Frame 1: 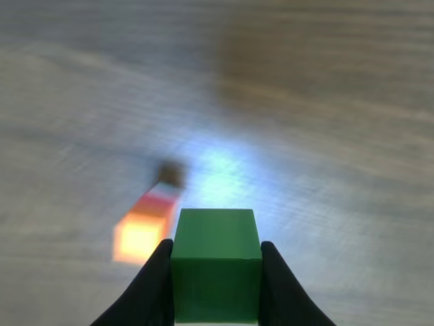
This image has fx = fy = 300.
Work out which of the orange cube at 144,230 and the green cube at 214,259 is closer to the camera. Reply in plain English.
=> The green cube, by the look of it.
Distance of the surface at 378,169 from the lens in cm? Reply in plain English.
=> The depth is 23.6 cm.
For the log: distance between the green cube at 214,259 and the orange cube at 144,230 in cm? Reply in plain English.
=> 12.9 cm
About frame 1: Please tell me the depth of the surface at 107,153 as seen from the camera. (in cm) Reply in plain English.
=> The camera is 25.0 cm from the surface at 107,153.
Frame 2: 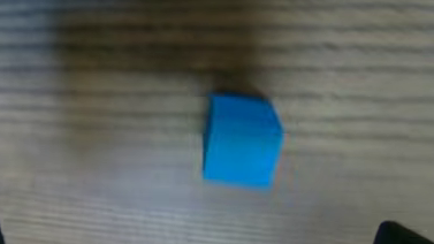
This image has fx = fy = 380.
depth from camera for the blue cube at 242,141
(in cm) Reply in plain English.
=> Close to 13.6 cm.
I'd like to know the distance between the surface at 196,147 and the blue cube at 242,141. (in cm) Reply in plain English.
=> Roughly 3.6 cm in a straight line.
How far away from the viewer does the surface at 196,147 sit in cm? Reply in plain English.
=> That's 16.7 cm.
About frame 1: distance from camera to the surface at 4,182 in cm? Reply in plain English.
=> I'd say 26.4 cm.
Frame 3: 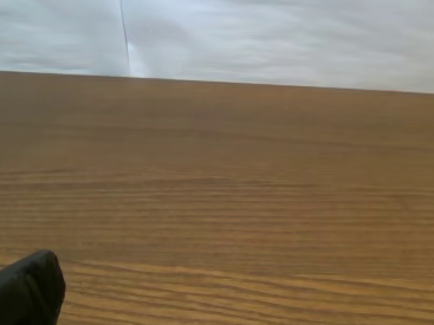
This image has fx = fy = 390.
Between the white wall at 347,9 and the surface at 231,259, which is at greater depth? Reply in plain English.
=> The white wall at 347,9, by depth.
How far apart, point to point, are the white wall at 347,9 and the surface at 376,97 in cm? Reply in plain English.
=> Close to 14.1 cm.
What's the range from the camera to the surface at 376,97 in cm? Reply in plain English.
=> 58.5 cm from the camera.
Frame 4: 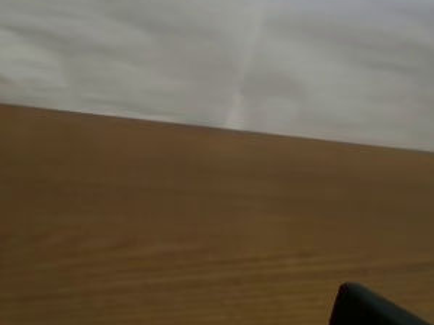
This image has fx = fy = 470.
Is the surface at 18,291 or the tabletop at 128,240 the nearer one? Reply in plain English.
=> Looks like the surface at 18,291.
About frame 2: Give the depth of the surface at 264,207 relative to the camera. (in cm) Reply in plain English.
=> Looks like 18.2 cm.
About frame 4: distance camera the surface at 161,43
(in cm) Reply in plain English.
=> 62.5 cm from the camera.
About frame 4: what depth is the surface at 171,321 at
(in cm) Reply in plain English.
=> About 37.6 cm from the camera.
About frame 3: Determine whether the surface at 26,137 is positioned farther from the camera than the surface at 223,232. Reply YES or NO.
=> YES
